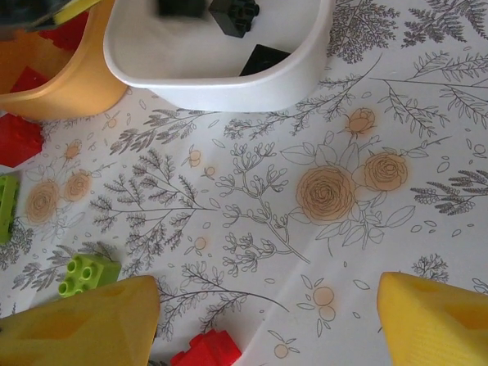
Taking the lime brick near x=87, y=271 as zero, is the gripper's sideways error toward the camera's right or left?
right
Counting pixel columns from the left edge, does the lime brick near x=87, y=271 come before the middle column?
yes
